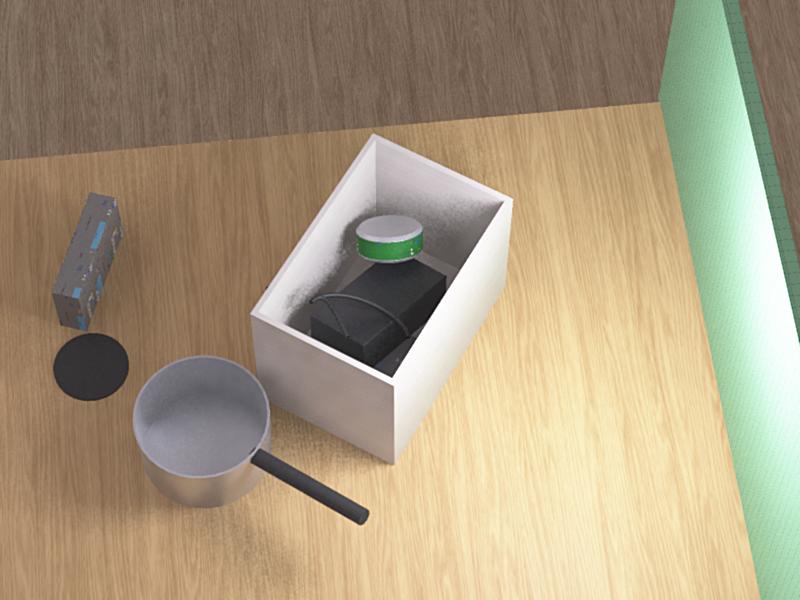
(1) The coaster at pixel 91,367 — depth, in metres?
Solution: 2.89 meters
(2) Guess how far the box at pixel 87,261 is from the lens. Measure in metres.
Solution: 2.87 meters
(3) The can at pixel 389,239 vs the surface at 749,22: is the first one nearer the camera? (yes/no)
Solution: Yes
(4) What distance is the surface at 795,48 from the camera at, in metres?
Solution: 4.15 meters
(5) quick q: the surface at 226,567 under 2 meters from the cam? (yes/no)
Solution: No
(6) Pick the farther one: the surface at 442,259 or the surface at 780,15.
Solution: The surface at 780,15
